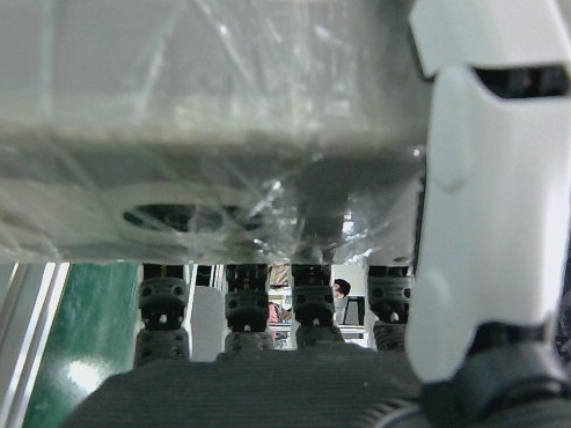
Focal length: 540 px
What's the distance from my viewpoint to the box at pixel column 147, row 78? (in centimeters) Roughly 8.8 centimeters from the viewpoint.
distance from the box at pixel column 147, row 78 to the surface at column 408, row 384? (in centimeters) roughly 6.6 centimeters
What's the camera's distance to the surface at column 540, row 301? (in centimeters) Maybe 7.2 centimeters.
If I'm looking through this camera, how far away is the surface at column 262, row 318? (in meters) Close to 0.204 meters.
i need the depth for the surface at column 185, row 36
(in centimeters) It's about 9.0 centimeters away.
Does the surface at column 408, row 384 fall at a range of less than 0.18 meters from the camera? yes
